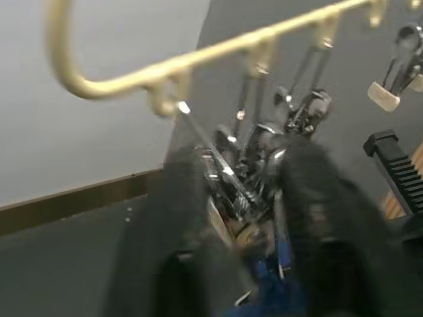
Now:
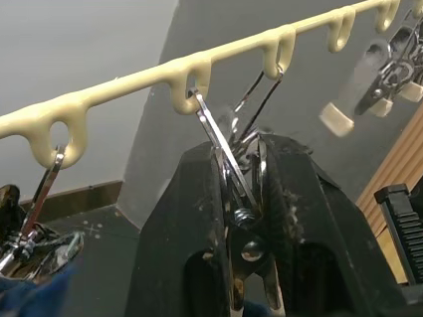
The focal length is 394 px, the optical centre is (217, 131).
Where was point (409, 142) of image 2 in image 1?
out of view
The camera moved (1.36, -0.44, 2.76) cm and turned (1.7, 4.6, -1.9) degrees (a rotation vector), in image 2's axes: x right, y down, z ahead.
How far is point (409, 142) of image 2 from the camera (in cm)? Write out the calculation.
Match in image 1: out of view, so can't triangulate
Estimated depth ≈ 44.6 cm
